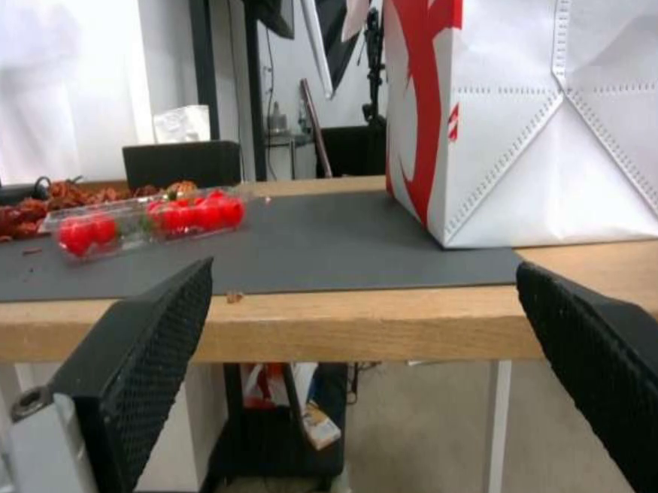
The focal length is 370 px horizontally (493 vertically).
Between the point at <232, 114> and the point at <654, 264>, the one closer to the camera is the point at <654, 264>.
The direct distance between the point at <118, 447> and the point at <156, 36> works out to 101 cm.
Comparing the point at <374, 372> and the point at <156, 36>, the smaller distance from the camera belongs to the point at <156, 36>.
